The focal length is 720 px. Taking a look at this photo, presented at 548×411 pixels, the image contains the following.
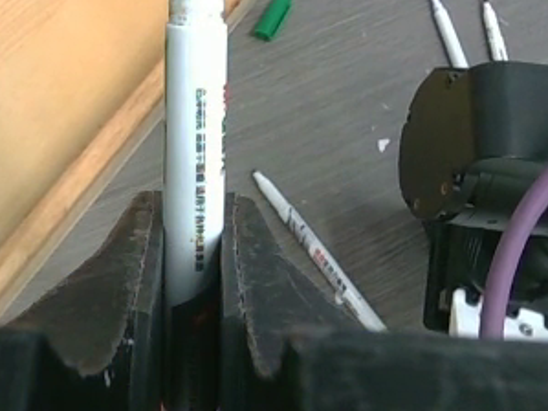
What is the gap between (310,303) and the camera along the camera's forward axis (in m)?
0.092

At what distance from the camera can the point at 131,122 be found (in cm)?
39.5

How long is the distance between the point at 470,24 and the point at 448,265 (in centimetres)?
23.0

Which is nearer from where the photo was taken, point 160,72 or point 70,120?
point 160,72

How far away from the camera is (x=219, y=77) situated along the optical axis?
11.1 cm

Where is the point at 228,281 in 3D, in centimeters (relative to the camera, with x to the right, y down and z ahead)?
(-0.7, 1.1, 10.4)

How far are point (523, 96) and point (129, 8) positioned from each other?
296mm

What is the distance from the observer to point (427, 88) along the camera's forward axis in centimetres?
27.5

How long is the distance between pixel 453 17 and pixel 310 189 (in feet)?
0.577

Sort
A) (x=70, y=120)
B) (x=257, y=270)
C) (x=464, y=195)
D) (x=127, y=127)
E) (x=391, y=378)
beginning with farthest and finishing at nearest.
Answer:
(x=70, y=120) > (x=127, y=127) > (x=464, y=195) > (x=257, y=270) > (x=391, y=378)

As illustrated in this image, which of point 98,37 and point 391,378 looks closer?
point 391,378

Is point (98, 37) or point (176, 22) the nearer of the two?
point (176, 22)

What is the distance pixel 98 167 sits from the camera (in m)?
0.385

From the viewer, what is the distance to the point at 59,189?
0.376 meters

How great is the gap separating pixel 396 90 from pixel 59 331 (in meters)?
0.443

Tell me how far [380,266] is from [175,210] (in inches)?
14.19

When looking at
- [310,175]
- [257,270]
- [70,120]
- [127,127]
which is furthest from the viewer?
[310,175]

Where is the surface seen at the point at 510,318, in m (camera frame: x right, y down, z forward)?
(0.107, 0.050, 0.347)

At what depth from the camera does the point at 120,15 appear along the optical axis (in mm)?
458

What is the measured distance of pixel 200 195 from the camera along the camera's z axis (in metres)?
0.116

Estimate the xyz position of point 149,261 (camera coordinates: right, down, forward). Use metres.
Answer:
(-0.019, 0.008, 0.107)

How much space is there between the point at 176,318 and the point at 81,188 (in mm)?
276

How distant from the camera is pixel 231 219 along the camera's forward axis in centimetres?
12.7
